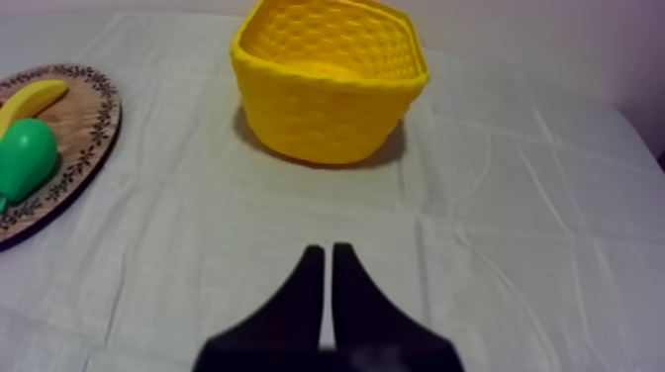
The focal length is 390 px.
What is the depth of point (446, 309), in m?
0.296
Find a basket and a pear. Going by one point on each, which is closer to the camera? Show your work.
Basket: pixel (332, 83), depth ≈ 29.4 cm
Pear: pixel (24, 158), depth ≈ 25.6 cm
Compare the depths: 25.6 < 29.4
Answer: pear
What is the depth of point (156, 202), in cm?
31.0
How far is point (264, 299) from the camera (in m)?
0.271
